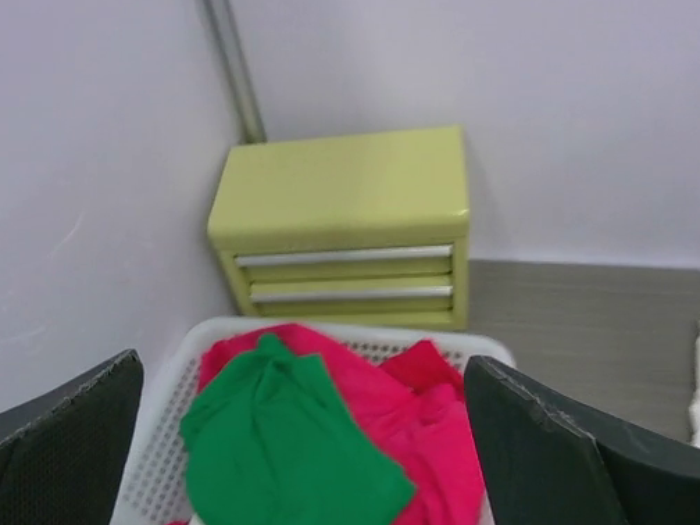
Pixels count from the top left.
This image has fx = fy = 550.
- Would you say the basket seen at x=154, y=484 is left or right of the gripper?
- left
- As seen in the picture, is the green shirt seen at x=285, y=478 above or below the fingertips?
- below
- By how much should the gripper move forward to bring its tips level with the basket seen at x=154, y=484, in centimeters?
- 12.1 centimetres
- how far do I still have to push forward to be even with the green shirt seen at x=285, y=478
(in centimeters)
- 9.9 centimetres
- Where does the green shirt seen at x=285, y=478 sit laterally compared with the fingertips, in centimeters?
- 2.6 centimetres to the left
